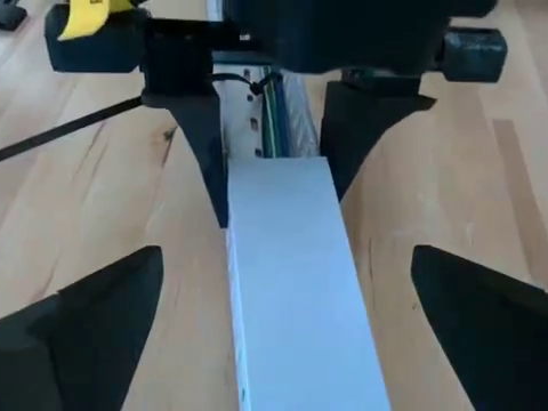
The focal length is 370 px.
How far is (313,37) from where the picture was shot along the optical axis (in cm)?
8.8

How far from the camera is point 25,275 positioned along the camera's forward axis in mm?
200

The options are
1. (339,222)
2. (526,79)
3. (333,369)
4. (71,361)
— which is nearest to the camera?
(71,361)

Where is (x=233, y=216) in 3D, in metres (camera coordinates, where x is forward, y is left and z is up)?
(0.163, 0.018, -0.005)

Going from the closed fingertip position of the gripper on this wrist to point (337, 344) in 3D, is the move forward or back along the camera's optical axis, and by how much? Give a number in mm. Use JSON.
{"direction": "forward", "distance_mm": 32}

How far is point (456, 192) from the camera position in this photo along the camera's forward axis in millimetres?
237

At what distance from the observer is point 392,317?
0.644 ft

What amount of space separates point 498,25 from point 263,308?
1.076 feet

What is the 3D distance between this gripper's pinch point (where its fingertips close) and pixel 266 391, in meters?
0.05

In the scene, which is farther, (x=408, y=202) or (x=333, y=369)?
(x=408, y=202)

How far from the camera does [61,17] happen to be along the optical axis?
11.5 cm

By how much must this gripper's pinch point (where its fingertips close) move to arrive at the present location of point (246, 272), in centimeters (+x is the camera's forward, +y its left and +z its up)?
(4.1, 1.7, -0.8)

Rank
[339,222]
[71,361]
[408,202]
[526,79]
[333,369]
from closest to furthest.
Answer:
[71,361] < [333,369] < [339,222] < [408,202] < [526,79]

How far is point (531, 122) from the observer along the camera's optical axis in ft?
0.88

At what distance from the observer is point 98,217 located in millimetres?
220

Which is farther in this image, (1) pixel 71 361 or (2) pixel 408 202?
(2) pixel 408 202

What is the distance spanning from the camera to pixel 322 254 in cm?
16.0

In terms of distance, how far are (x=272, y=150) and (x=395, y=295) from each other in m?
0.10

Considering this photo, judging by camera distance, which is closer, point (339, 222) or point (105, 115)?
point (339, 222)

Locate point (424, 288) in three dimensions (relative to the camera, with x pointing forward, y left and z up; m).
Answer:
(0.104, -0.041, -0.023)

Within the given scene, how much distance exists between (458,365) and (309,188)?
102mm

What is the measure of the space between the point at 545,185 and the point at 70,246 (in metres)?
0.29

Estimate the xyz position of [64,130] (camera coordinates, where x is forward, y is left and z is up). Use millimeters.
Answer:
(251, 146, 52)

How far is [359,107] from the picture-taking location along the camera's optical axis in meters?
0.17

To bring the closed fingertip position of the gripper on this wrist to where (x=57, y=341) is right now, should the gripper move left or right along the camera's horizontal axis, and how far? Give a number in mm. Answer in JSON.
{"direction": "left", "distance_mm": 41}

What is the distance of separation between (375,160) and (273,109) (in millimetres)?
83
